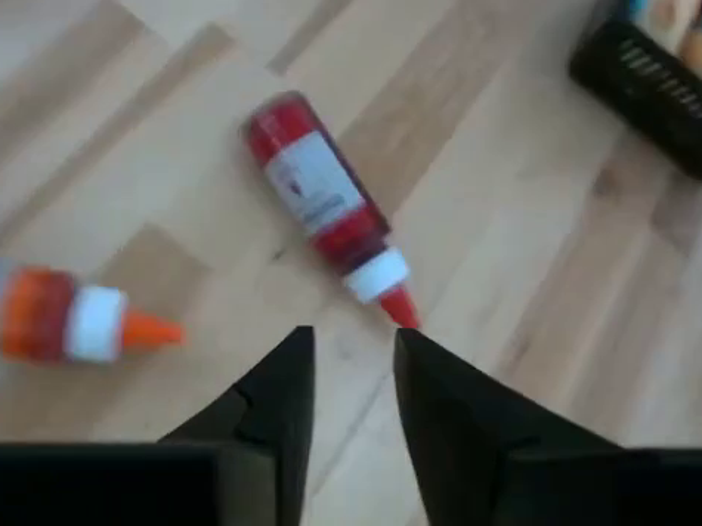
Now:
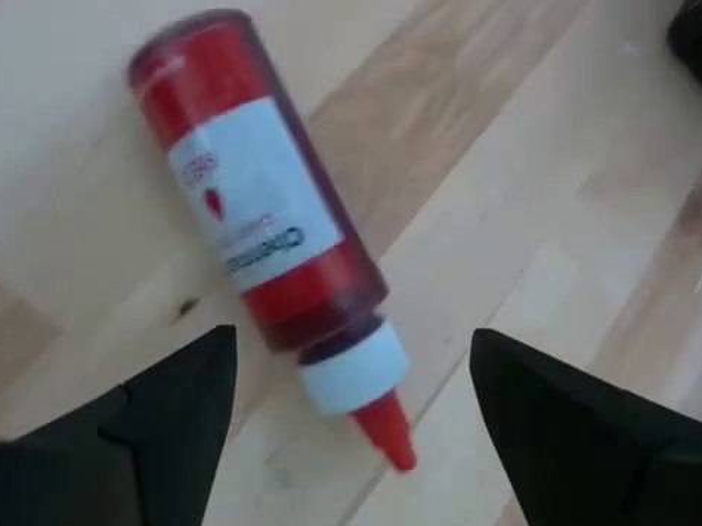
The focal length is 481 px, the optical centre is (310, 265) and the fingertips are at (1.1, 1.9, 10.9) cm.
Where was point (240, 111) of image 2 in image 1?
[302, 141]
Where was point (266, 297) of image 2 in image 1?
[323, 235]
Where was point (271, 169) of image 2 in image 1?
[321, 167]
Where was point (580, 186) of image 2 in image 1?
[516, 172]
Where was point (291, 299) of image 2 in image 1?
[337, 235]
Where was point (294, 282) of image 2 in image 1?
[338, 224]
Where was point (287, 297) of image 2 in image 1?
[334, 234]
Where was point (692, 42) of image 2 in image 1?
[592, 71]
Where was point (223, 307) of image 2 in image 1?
[297, 255]
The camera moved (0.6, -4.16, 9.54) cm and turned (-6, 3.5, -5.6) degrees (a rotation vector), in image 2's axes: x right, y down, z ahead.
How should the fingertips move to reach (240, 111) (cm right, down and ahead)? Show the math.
Match in image 1: (302, 141)
Lens distortion: small
Without the rotation = (302, 141) rotated by (6, -3.5, 5.6) degrees = (287, 84)
Shift in x = 287 - 240 = 47 px
Pixels from centre = 287 - 310 = -23 px
Depth = (focal length * move right - pixels from centre * move ahead) / shift = (481 * 0.6 - (-23) * 9.54) / 47 = (288.6 - (-219.42)) / 47 = 508.02 / 47 = 10.8 cm
Right of the camera = (x - centre x) * depth / focal length = (240 - 310) * 10.8 / 481 = -1.6 cm
Down from the camera = (y - centre y) * depth / focal length = (111 - 265) * 10.8 / 481 = -3.5 cm
Offset = (right, down, depth) - fingertips = (-1.6, -3.5, 10.8) - (1.1, 1.9, 10.9) = (-2.7, -5.4, -0.1) cm
Is that point where the fingertips would close? no
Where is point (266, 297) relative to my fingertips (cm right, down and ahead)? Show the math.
Match in image 1: (323, 235)
Lens distortion: small
Without the rotation = (323, 235) rotated by (6, -3.5, 5.6) degrees = (299, 184)
Shift in y = 184 - 297 = -113 px
Pixels from centre = 184 - 265 = -81 px
Depth = (focal length * move down - pixels from centre * move ahead) / shift = (481 * (-4.16) - (-81) * 9.54) / (-113) = (-2000.96 - (-772.74)) / (-113) = -1228.22 / (-113) = 10.9 cm
Right of the camera = (x - centre x) * depth / focal length = (266 - 310) * 10.9 / 481 = -1.0 cm
Down from the camera = (y - centre y) * depth / focal length = (297 - 265) * 10.9 / 481 = 0.7 cm
Offset = (right, down, depth) - fingertips = (-1.0, 0.7, 10.9) - (1.1, 1.9, 10.9) = (-2.1, -1.2, 0.0) cm
Is that point where the fingertips would close? maybe
